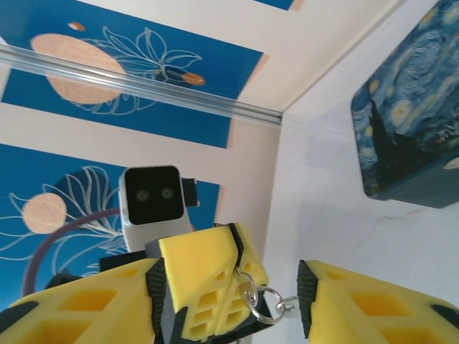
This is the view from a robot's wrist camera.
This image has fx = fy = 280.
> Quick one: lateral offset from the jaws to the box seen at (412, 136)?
145mm to the right
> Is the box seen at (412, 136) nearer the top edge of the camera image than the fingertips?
yes
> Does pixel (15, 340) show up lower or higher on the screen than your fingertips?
lower
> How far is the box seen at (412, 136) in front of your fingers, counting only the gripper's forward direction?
144mm
